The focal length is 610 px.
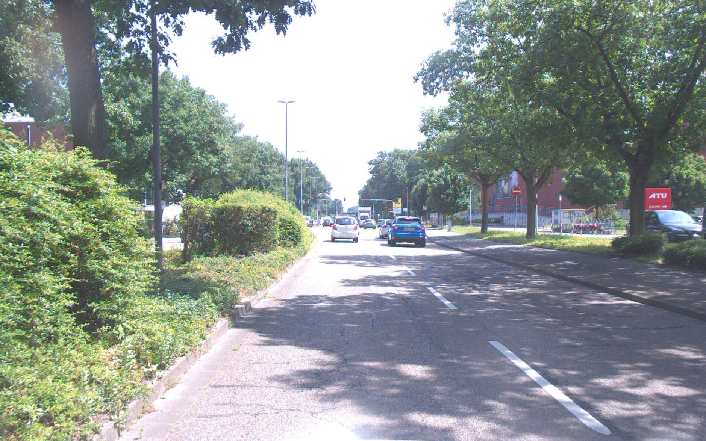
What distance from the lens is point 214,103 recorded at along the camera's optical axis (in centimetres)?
6042

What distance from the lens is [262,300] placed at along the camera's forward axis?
10.8 metres

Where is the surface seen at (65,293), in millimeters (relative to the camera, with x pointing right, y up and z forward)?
(-2395, -581, 5078)

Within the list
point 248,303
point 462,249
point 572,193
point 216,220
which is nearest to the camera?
point 248,303

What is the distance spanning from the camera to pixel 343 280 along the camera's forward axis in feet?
47.8

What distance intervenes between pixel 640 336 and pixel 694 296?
3599 millimetres

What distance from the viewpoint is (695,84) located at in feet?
63.0

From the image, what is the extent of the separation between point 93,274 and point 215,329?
2.26 meters

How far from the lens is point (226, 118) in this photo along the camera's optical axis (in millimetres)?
61392

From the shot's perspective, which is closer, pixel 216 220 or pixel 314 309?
pixel 314 309

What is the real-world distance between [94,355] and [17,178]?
57.8 inches

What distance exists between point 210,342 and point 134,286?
1.40m

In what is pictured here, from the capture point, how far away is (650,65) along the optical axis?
16.0 meters

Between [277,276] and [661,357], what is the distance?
28.9 ft

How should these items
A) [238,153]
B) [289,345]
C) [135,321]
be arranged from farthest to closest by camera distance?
[238,153], [289,345], [135,321]

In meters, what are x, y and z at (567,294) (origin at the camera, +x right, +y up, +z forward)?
(4.30, -1.41, 12.14)

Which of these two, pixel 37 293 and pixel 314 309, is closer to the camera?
pixel 37 293

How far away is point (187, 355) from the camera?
603 cm

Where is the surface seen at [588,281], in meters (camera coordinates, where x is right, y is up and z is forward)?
(5.34, -1.32, 13.77)

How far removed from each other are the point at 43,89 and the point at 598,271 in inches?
791

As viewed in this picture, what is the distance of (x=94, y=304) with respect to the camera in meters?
5.51

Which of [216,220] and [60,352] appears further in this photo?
[216,220]

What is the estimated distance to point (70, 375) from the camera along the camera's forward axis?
4201 mm
